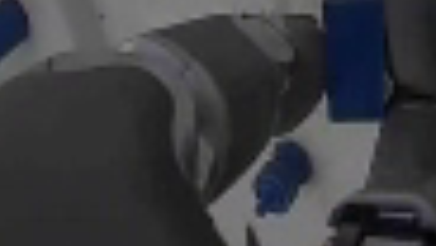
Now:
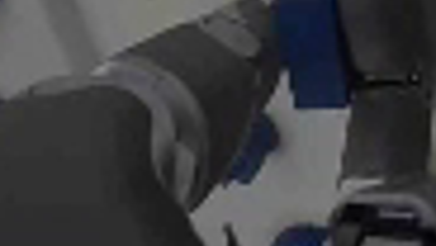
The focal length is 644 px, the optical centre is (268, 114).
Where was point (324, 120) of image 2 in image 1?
[354, 135]
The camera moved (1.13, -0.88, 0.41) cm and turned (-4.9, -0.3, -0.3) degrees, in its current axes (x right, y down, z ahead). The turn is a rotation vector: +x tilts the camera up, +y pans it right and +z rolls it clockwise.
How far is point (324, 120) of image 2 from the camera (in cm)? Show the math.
In image 1: (354, 135)
Lens distortion: too large to triangulate
Depth by eye ≈ 17.6 cm
